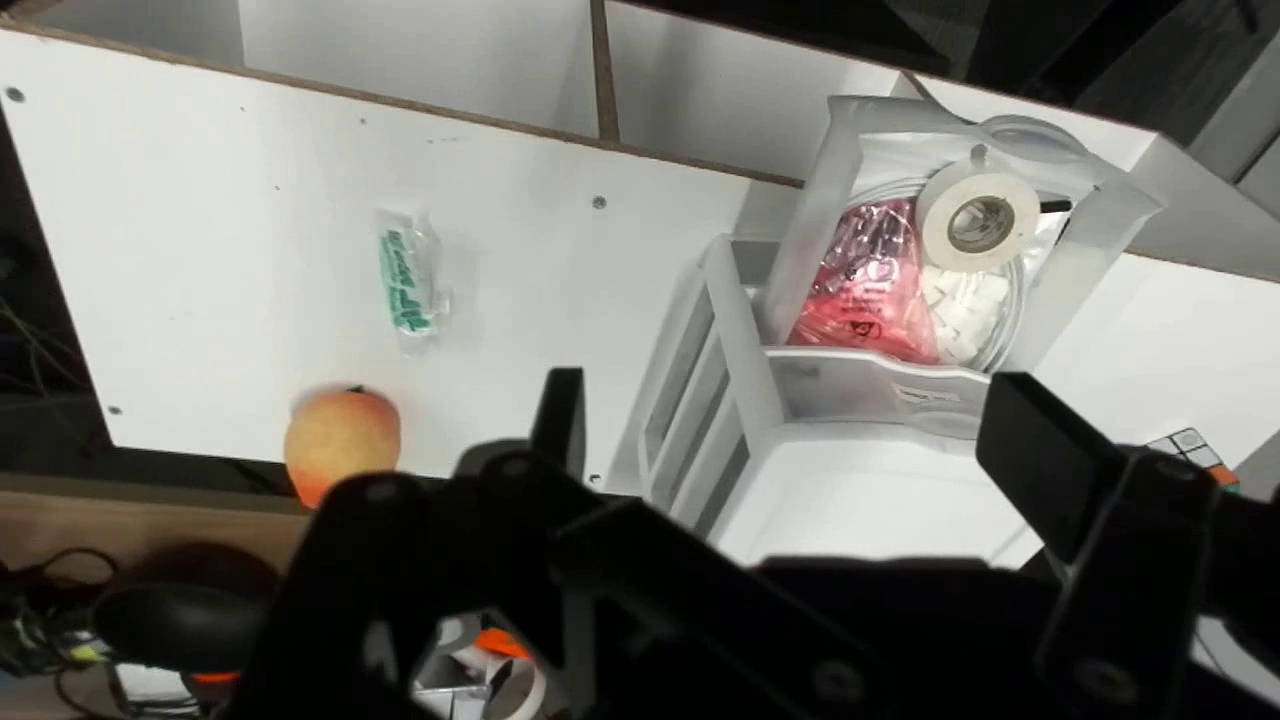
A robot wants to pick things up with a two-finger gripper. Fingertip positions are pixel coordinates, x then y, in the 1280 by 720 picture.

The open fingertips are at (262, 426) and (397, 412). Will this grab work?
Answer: No

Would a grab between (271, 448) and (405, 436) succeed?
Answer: Yes

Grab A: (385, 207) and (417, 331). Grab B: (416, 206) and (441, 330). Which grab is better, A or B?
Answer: A

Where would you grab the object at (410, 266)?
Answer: [[366, 279], [445, 269]]

